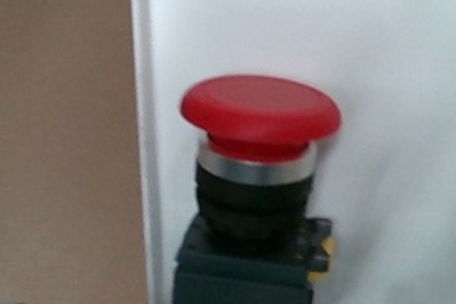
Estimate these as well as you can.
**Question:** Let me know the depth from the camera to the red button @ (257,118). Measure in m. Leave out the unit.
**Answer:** 0.204

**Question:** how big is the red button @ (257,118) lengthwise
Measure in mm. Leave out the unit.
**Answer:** 49

